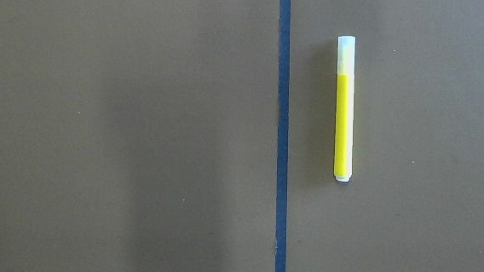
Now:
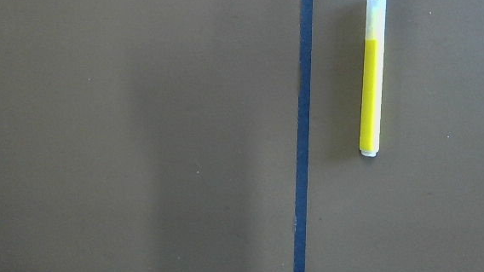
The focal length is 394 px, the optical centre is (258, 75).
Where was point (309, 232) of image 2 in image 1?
[289, 254]
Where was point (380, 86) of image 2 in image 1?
[351, 116]
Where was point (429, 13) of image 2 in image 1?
[393, 50]
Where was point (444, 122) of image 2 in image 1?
[409, 148]
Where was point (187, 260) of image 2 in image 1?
out of view
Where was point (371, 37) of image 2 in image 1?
[342, 73]
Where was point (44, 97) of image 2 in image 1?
[34, 130]
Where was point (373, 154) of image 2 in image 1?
[347, 179]
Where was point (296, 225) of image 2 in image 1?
[276, 248]
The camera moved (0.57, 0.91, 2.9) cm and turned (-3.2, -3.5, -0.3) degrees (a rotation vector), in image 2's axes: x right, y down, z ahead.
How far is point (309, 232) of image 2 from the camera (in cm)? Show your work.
In image 1: (289, 254)
Lens distortion: small
Without the rotation = (289, 254) rotated by (3.2, 3.5, 0.3) degrees = (311, 229)
Parallax in y = 229 - 232 = -3 px, too small to triangulate
Depth: about 34.7 cm
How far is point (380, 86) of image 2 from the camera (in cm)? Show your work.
In image 1: (351, 116)
Lens distortion: small
Without the rotation = (351, 116) rotated by (3.2, 3.5, 0.3) degrees = (376, 95)
Parallax in y = 95 - 86 = 9 px, too small to triangulate
Depth: about 32.8 cm
